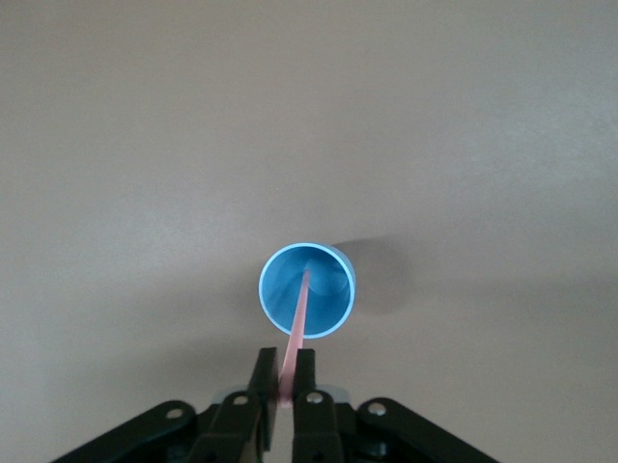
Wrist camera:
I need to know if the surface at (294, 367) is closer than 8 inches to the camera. Yes.
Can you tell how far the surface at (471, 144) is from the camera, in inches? 14.2 inches.
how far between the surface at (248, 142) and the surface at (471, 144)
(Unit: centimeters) 22.8 centimeters.
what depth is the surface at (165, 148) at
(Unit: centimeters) 42.2 centimeters.
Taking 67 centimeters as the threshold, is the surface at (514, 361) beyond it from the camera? No.
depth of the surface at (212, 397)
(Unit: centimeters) 42.3 centimeters.
